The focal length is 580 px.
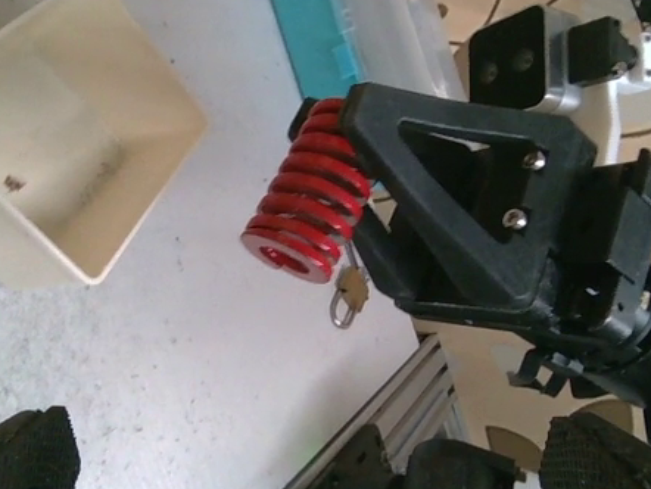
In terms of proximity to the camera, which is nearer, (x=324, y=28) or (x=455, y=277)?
(x=455, y=277)

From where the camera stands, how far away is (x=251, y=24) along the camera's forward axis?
55.4 centimetres

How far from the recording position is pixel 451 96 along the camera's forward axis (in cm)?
58.7

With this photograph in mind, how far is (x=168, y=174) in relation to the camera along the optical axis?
12.66 inches

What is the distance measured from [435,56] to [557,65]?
38.0 centimetres

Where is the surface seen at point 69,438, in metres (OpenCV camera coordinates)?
(-0.042, 0.032, 0.094)

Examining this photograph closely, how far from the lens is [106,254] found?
10.99 inches

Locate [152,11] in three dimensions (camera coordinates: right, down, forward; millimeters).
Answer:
(-136, -183, 445)

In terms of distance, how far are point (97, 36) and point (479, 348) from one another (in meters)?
0.574

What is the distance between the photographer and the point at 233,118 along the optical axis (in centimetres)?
49.8

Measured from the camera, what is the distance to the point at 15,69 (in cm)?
33.4

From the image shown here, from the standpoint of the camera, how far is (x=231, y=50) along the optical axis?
1.702 feet

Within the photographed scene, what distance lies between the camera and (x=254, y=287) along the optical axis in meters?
0.468

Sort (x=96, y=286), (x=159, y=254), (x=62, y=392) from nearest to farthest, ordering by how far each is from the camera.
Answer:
(x=62, y=392) → (x=96, y=286) → (x=159, y=254)

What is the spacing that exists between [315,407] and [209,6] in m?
0.365

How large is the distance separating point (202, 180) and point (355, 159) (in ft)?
0.938

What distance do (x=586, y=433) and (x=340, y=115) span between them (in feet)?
0.398

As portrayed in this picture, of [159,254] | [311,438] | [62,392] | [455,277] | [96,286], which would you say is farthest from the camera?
[311,438]

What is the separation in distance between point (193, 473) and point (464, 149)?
0.933ft

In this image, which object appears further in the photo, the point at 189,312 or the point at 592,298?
the point at 189,312

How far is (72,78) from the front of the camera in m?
0.358

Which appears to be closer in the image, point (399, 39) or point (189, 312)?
point (189, 312)

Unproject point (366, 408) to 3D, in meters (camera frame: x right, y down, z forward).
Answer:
(0.039, 0.160, 0.561)
